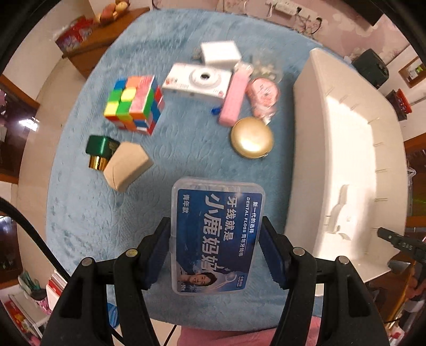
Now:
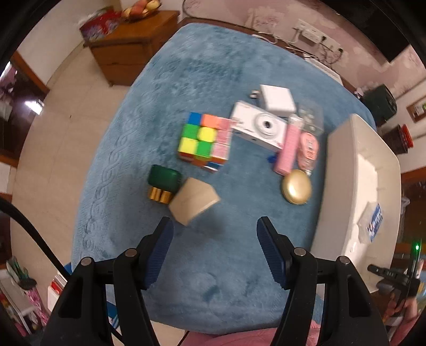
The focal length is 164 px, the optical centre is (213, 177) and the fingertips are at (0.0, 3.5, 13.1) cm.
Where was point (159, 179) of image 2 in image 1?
[93, 146]
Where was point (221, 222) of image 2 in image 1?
[161, 187]
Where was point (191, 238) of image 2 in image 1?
[131, 207]
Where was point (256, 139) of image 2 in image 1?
[193, 94]
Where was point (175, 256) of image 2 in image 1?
[118, 229]
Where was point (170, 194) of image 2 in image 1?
[105, 160]
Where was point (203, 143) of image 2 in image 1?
[124, 102]
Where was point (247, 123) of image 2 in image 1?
[182, 80]
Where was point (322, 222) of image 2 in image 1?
[296, 181]
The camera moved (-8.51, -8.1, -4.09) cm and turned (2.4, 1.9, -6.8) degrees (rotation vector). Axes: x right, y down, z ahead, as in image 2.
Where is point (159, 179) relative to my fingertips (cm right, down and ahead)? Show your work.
In image 1: (93, 146)
Lens distortion: too large to triangulate
Depth by eye ≈ 18.8 cm
Right of the camera ≈ -6.5 cm
Down from the camera ≈ 0.2 cm
Offset = (right, down, depth) − fingertips = (-6.5, 0.2, 18.8) − (0.0, 3.5, 13.1) = (-6.5, -3.3, 5.7) cm
Would closing now pinch that exact spot? no
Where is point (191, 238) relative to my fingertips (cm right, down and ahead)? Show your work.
In image 1: (131, 207)
Lens distortion: too large to triangulate
Depth by eye ≈ 21.2 cm
Right of the camera ≈ -3.1 cm
Down from the camera ≈ 8.3 cm
Offset = (right, down, depth) − fingertips = (-3.1, 8.3, 21.2) − (0.0, 3.5, 13.1) = (-3.1, 4.8, 8.1) cm
Would closing now pinch that exact spot? no
